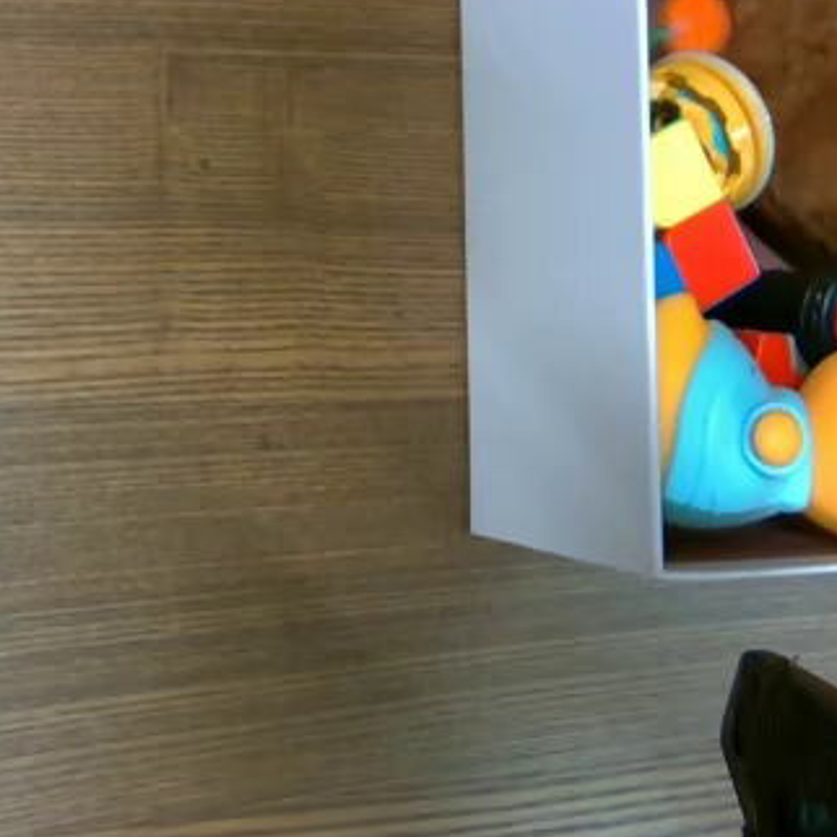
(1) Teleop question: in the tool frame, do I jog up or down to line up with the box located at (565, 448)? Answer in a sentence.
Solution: Shift down.
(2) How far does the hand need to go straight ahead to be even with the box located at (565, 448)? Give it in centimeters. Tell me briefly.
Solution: 10.6 centimetres in the pointing direction.
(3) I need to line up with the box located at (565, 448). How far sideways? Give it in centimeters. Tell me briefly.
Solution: Around 5.8 centimetres to the right.
